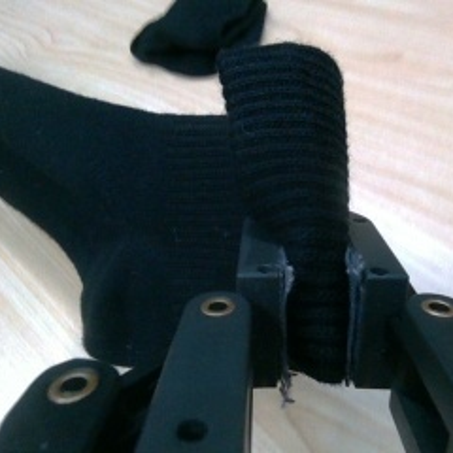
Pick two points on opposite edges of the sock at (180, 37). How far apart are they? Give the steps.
Physical size ~ 10.1 cm
Endpoints: (134, 37), (259, 37)
Size in the image = 259 - 134 = 125 px
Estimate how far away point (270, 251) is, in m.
0.09
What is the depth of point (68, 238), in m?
0.17
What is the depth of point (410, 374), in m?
0.07
